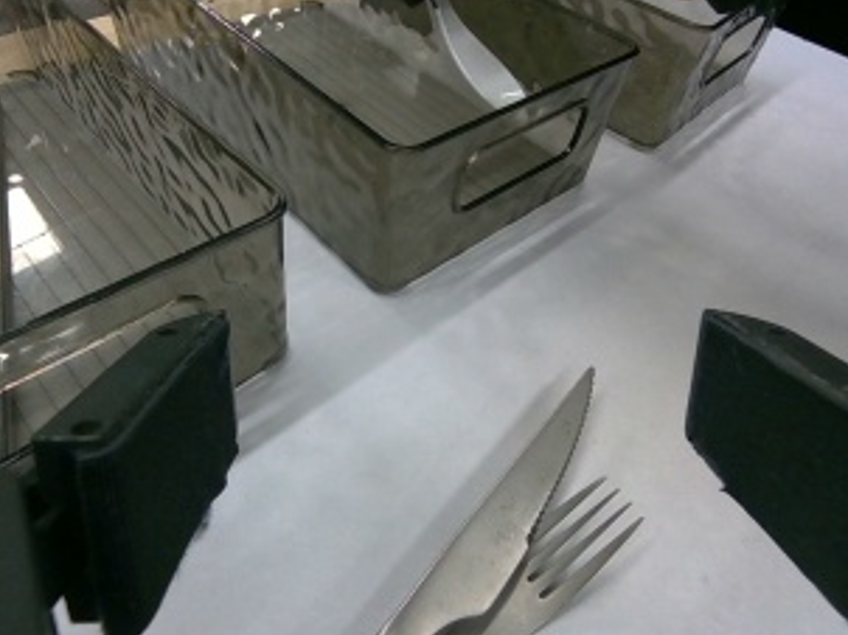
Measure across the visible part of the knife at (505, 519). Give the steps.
True size ≈ 1.7 cm
Opposite edges: (484, 503), (528, 538)
Apparent size = sqrt((528 - 484)^2 + (538 - 503)^2) = 56 px
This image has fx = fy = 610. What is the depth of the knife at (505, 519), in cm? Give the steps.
Distance from the camera = focal length * true size / apparent size = 610 * 1.7 / 56 = 18.5 cm
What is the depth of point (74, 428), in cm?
6.5
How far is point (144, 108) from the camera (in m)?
0.237
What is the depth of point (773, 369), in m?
0.080
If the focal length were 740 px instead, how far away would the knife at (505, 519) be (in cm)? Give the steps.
Distance from the camera = focal length * true size / apparent size = 740 * 1.7 / 56 = 22.5 cm
